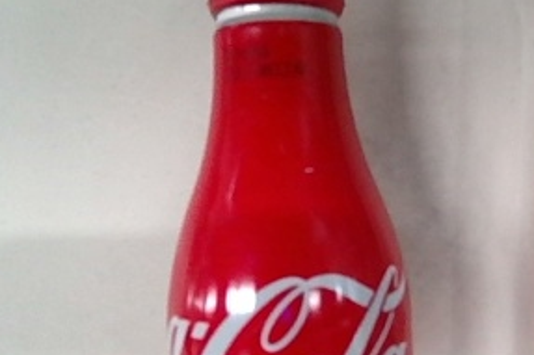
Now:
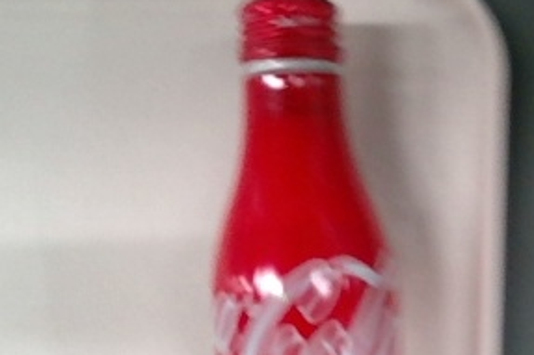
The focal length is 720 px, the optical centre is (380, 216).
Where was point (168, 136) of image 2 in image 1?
[139, 110]
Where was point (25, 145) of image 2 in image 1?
out of view
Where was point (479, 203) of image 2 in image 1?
[527, 198]
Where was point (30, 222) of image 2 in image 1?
out of view
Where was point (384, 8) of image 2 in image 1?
out of view
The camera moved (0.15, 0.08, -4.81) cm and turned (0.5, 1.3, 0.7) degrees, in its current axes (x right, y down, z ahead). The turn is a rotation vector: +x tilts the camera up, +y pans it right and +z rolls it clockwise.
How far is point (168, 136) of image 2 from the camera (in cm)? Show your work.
Same point in image 1: (139, 110)
Lens distortion: small
Without the rotation = (139, 110) rotated by (-0.5, -1.3, -0.7) degrees = (120, 119)
Disparity in x = 120 - 168 = -48 px
Pixels from centre = 120 - 380 = -260 px
Depth = (focal length * move right - pixels from centre * move ahead) / disparity = (720 * 0.15 - (-260) * (-4.81)) / (-48) = (108 - 1250.6) / (-48) = -1142.6 / (-48) = 23.8 cm
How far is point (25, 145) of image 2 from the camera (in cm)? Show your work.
Same point in image 1: out of view, so can't triangulate
Estimated depth: about 24.3 cm
